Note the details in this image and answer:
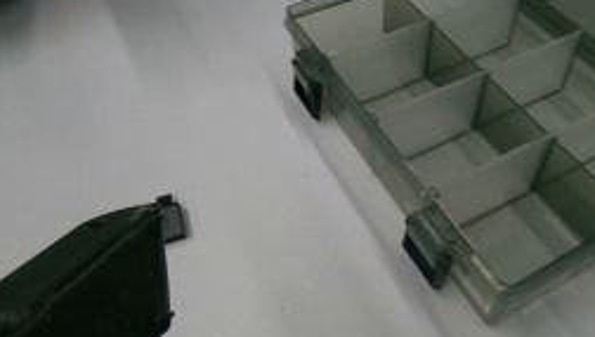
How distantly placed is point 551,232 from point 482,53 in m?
0.129

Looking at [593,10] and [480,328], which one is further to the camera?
[593,10]

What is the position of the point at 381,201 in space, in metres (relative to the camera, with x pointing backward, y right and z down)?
(-0.250, 0.042, 0.016)

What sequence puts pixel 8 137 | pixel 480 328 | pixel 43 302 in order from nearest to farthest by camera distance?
pixel 43 302
pixel 480 328
pixel 8 137

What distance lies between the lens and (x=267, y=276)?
233 mm

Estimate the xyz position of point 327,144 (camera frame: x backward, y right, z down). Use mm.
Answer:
(-278, 17, -13)

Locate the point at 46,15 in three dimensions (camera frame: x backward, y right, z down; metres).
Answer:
(-0.384, -0.173, -0.107)

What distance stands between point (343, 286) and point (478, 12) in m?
0.172

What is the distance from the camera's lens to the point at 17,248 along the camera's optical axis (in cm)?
26.2

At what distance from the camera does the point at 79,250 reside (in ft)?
0.248

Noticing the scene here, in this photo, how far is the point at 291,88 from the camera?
12.15 inches

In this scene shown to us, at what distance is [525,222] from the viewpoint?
22.9 centimetres

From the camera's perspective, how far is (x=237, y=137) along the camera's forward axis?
289 millimetres

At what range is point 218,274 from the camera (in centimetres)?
23.8

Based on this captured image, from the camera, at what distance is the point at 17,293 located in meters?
0.066

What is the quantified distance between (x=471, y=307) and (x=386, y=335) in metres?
0.039

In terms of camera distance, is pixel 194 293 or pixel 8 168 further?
pixel 8 168

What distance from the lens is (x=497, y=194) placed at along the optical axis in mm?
226

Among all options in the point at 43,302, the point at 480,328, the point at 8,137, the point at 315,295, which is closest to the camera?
the point at 43,302

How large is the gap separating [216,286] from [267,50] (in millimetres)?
162

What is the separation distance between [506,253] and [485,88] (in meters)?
0.082

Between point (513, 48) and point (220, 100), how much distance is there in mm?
182

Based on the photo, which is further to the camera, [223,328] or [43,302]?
[223,328]
